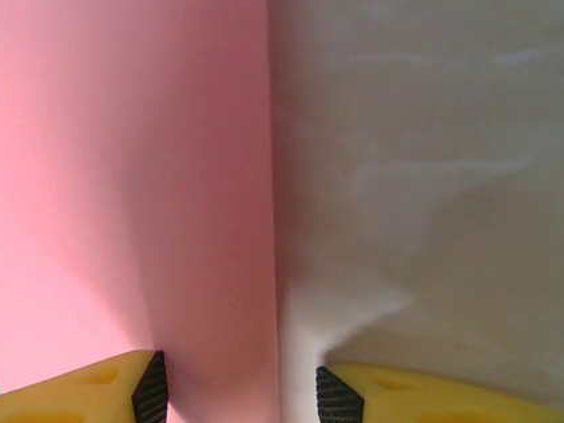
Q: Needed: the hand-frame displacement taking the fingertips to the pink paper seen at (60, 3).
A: 29 mm left, 61 mm up, 14 mm forward
